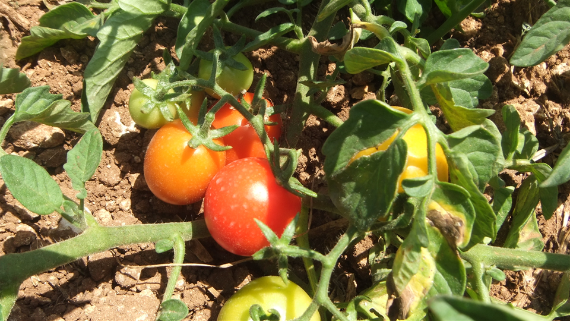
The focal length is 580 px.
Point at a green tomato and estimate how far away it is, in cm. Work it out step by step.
Location: (229, 75)
Edge pixels: (198, 74), (253, 76)
Apparent size = sqrt((253 - 198)^2 + (76 - 74)^2) = 55 px
True size: about 3.7 cm
Distance from the camera = focal length * true size / apparent size = 580 * 3.7 / 55 = 39.0 cm
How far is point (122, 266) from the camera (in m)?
0.398
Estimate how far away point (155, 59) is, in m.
0.433
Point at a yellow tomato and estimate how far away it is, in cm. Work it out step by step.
Location: (414, 154)
Edge pixels: (361, 150), (448, 168)
Apparent size = sqrt((448 - 361)^2 + (168 - 150)^2) = 89 px
True size: about 4.7 cm
Distance from the camera = focal length * true size / apparent size = 580 * 4.7 / 89 = 30.6 cm
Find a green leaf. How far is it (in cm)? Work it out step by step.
Location: (111, 57)
Edge pixels: (84, 110), (132, 14)
Apparent size = sqrt((132 - 84)^2 + (110 - 14)^2) = 107 px
True size: about 7.0 cm
Distance from the camera = focal length * true size / apparent size = 580 * 7.0 / 107 = 37.9 cm
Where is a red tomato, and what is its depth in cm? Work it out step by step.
Location: (246, 205)
Edge pixels: (221, 245), (270, 167)
Apparent size = sqrt((270 - 221)^2 + (245 - 167)^2) = 92 px
True size: about 5.5 cm
Distance from the camera = focal length * true size / apparent size = 580 * 5.5 / 92 = 34.7 cm
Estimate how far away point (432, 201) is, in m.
0.288
